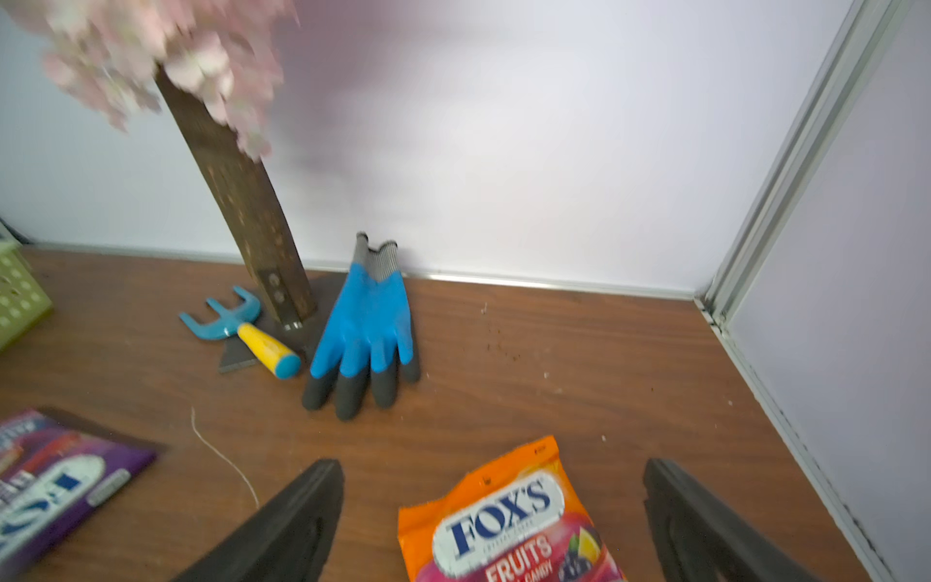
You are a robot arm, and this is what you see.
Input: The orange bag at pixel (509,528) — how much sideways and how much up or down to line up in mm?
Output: Shift 19 mm to the right and 154 mm down.
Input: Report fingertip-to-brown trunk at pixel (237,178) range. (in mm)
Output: Estimated at 352 mm.
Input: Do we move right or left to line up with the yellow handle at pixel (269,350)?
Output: Going by the photo, left.
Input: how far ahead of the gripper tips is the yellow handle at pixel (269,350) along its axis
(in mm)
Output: 220 mm from the fingertips.
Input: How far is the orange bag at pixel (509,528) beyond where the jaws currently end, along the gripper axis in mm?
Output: Approximately 74 mm.
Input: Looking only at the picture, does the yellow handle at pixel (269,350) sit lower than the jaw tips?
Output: No.
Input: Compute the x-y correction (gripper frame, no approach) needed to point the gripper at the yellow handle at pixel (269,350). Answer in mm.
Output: Aligning the claw with the yellow handle at pixel (269,350) in the tool frame takes 227 mm to the left and 118 mm down.
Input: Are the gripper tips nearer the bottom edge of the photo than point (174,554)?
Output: No.
